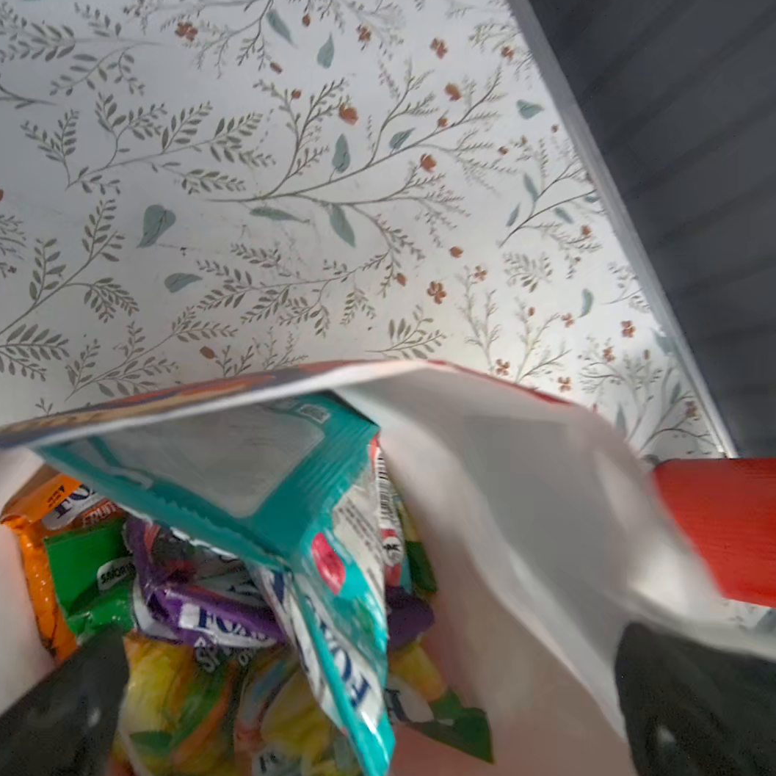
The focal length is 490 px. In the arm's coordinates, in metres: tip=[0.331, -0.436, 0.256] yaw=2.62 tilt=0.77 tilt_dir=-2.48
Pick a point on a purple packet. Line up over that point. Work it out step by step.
Purple packet: at (199, 608)
Where the gripper would land: (307, 609)
Gap right in the image: about -0.025 m
Gap up in the image: about -0.010 m
Image right, in the arm's axes = (cos(yaw), sin(yaw)) = (cos(2.62), sin(2.62)) = (-0.867, 0.498)
Image up, in the arm's axes = (-sin(yaw), cos(yaw)) = (-0.498, -0.867)
Move = gap right * image right + gap up * image up = -0.025 * (-0.867, 0.498) + (-0.010) * (-0.498, -0.867) = (0.027, -0.004) m
Target = tip + move = (0.331, -0.436) + (0.027, -0.004) = (0.358, -0.440) m
Distance to move = sqrt(0.027^2 + (-0.004)^2) = 0.027 m
Lined up to begin with (within 0.02 m)? 0.027 >= 0.02, so no
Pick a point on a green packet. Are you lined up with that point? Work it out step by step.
Green packet: at (80, 565)
Where the gripper would land: (307, 609)
Gap right in the image: about -0.068 m
Gap up in the image: about 0.005 m
Image right, in the arm's axes = (cos(yaw), sin(yaw)) = (cos(2.62), sin(2.62)) = (-0.867, 0.498)
Image up, in the arm's axes = (-sin(yaw), cos(yaw)) = (-0.498, -0.867)
Move = gap right * image right + gap up * image up = -0.068 * (-0.867, 0.498) + 0.005 * (-0.498, -0.867) = (0.056, -0.038) m
Target = tip + move = (0.331, -0.436) + (0.056, -0.038) = (0.387, -0.474) m
Distance to move = sqrt(0.056^2 + (-0.038)^2) = 0.068 m
Lined up (within 0.02 m)? 0.068 >= 0.02, so no
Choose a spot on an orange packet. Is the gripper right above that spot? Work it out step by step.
Orange packet: at (30, 527)
Where the gripper would land: (307, 609)
Gap right in the image: about -0.087 m
Gap up in the image: about 0.018 m
Image right, in the arm's axes = (cos(yaw), sin(yaw)) = (cos(2.62), sin(2.62)) = (-0.867, 0.498)
Image up, in the arm's axes = (-sin(yaw), cos(yaw)) = (-0.498, -0.867)
Move = gap right * image right + gap up * image up = -0.087 * (-0.867, 0.498) + 0.018 * (-0.498, -0.867) = (0.066, -0.059) m
Target = tip + move = (0.331, -0.436) + (0.066, -0.059) = (0.397, -0.495) m
Distance to move = sqrt(0.066^2 + (-0.059)^2) = 0.089 m
Lined up (within 0.02 m)? 0.089 >= 0.02, so no
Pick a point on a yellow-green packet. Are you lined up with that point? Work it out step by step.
Yellow-green packet: at (199, 733)
Where the gripper would land: (307, 609)
Gap right in the image: about -0.022 m
Gap up in the image: about -0.053 m
Image right, in the arm's axes = (cos(yaw), sin(yaw)) = (cos(2.62), sin(2.62)) = (-0.867, 0.498)
Image up, in the arm's axes = (-sin(yaw), cos(yaw)) = (-0.498, -0.867)
Move = gap right * image right + gap up * image up = -0.022 * (-0.867, 0.498) + (-0.053) * (-0.498, -0.867) = (0.045, 0.035) m
Target = tip + move = (0.331, -0.436) + (0.045, 0.035) = (0.376, -0.401) m
Distance to move = sqrt(0.045^2 + 0.035^2) = 0.057 m
Lined up (within 0.02 m)? 0.057 >= 0.02, so no
